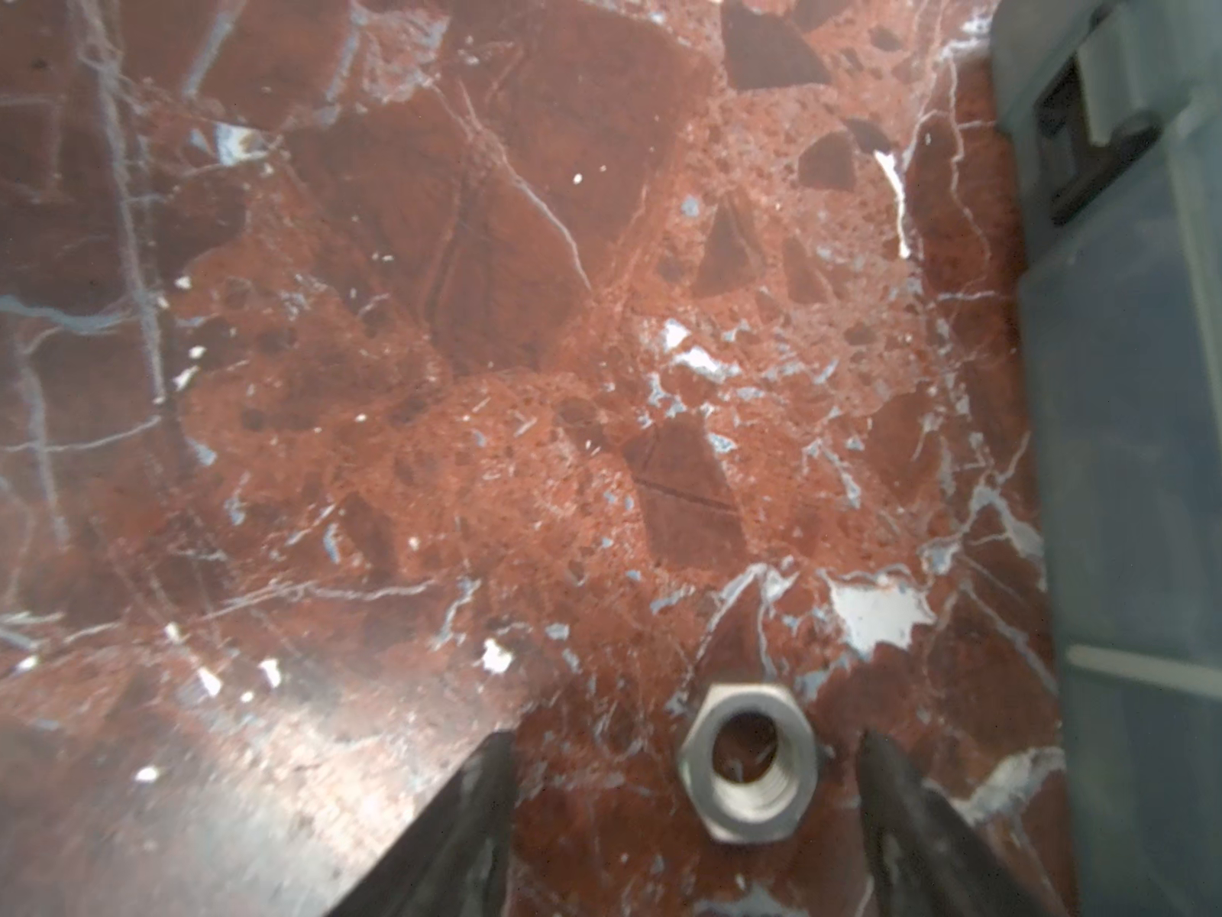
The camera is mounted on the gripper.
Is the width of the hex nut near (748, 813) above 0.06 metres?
No
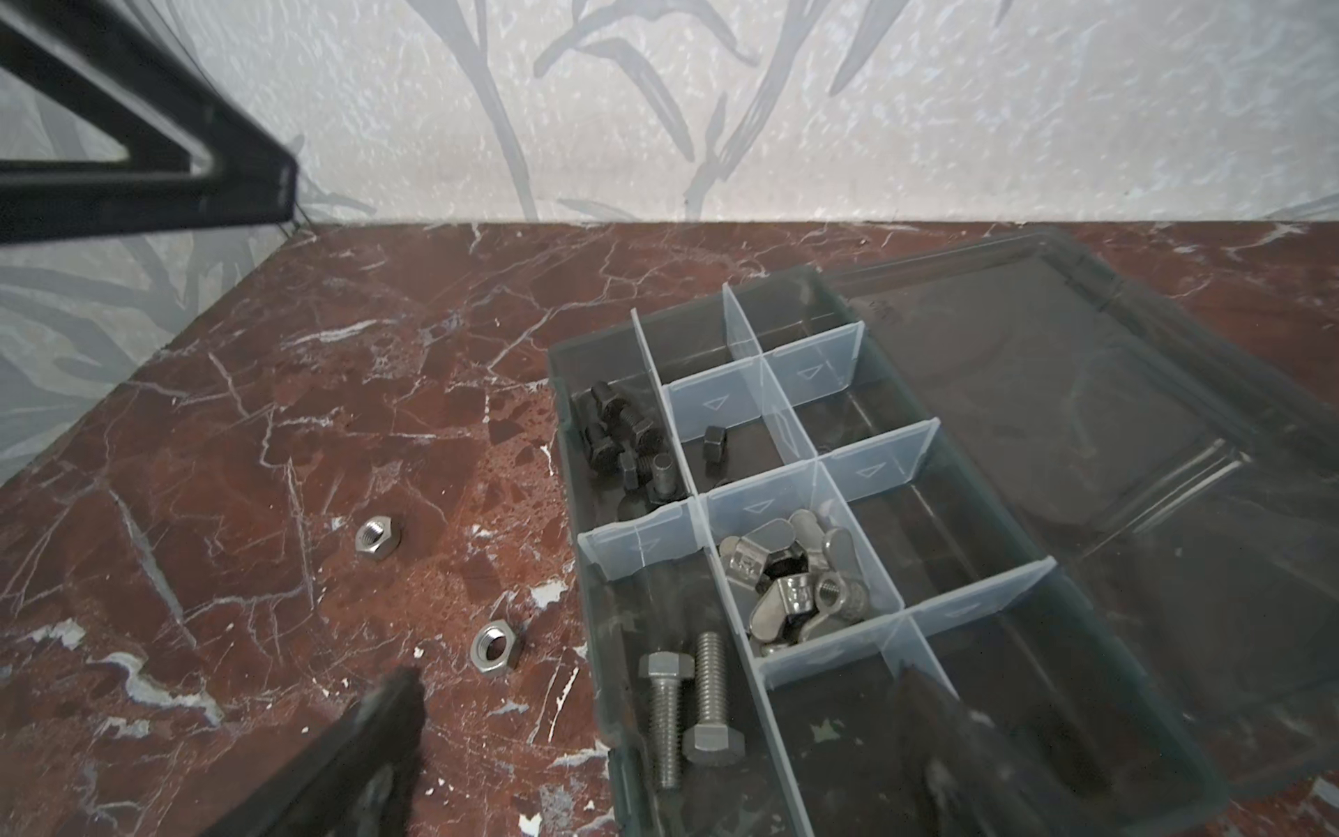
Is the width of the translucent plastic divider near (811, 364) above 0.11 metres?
No
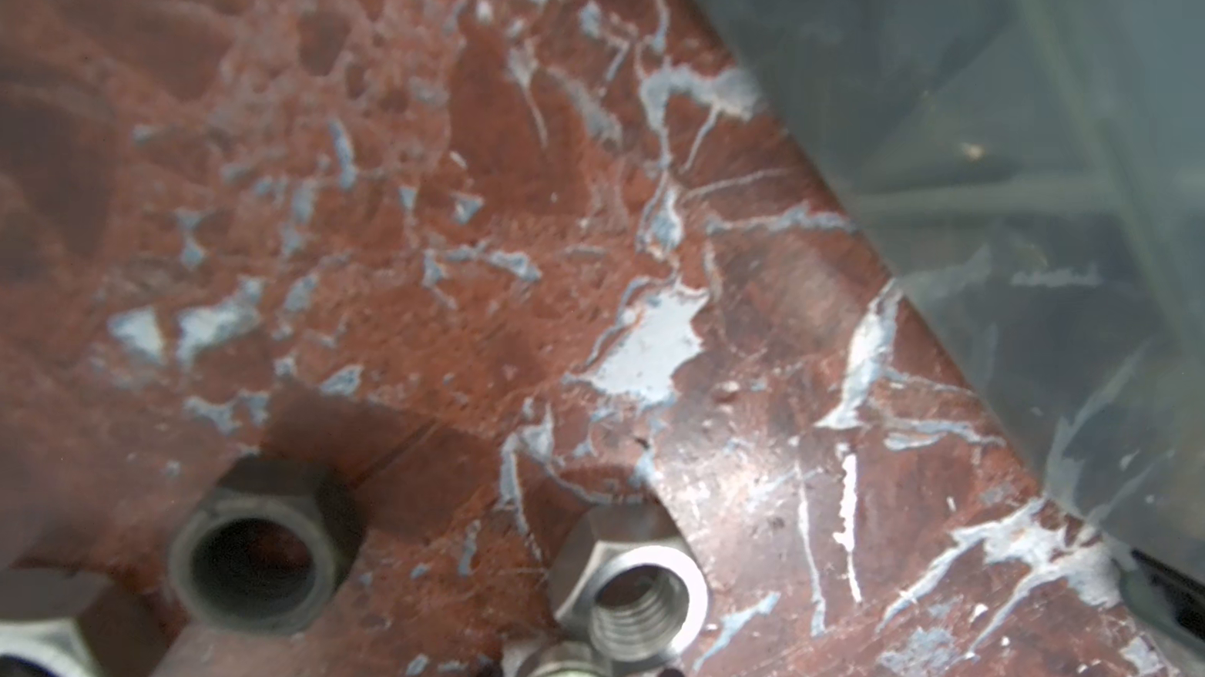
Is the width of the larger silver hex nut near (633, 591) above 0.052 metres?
No
